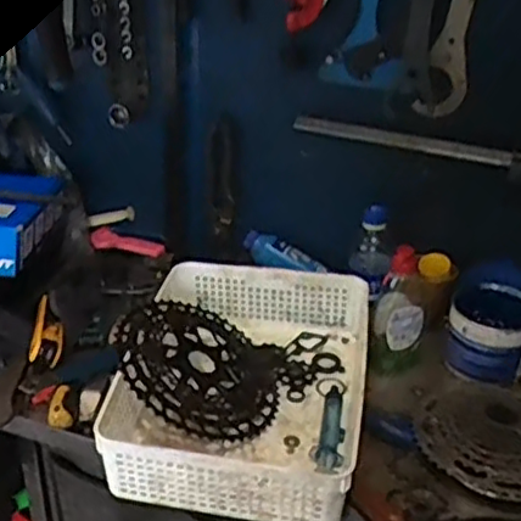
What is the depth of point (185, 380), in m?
0.845
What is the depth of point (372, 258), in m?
1.011
